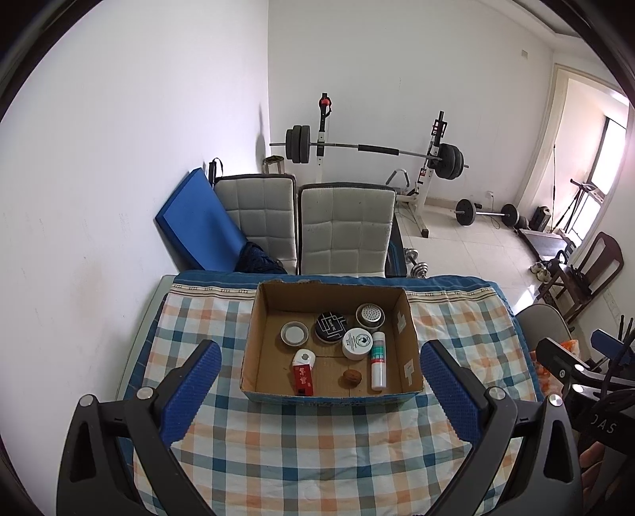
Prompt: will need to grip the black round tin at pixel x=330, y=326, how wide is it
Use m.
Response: 0.072

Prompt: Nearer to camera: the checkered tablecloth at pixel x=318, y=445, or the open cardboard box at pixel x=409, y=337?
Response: checkered tablecloth

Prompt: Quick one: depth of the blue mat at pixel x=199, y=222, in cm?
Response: 79.2

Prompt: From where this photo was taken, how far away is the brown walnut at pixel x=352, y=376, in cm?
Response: 46.1

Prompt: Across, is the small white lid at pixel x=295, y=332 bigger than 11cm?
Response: no

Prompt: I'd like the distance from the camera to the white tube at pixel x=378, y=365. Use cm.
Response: 47.5

